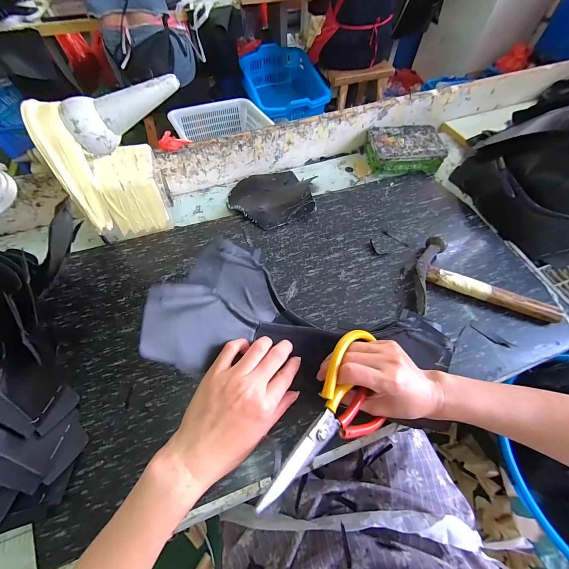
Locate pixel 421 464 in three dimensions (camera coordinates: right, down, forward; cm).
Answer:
(22.4, 29.5, 43.1)

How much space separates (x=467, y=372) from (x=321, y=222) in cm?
32.4

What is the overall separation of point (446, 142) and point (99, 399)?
87.8 cm

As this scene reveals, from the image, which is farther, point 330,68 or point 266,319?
point 330,68

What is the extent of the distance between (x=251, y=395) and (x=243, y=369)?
2.4 centimetres

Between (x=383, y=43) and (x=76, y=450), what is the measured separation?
2098 mm

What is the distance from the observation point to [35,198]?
0.474 metres

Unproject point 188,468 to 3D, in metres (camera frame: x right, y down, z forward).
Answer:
(-0.079, 0.150, 0.216)

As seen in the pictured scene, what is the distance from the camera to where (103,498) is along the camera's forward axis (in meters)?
0.290

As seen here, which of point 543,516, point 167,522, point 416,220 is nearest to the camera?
point 167,522

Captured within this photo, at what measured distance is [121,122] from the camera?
35.3cm

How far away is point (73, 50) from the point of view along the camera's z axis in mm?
1582

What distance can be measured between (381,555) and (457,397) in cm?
27.2

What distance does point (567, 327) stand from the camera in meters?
0.397

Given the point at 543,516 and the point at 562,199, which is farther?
the point at 543,516

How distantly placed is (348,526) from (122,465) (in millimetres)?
330

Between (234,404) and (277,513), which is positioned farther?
(277,513)

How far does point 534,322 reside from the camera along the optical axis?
1.302 ft

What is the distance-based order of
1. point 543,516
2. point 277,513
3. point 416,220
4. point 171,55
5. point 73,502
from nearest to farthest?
point 73,502 → point 277,513 → point 416,220 → point 543,516 → point 171,55

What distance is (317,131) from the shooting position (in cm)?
56.6

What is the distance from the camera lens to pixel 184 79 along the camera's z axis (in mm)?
1292

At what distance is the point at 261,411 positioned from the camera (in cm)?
23.1

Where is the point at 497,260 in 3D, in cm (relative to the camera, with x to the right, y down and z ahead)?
(36.8, -4.1, 45.6)
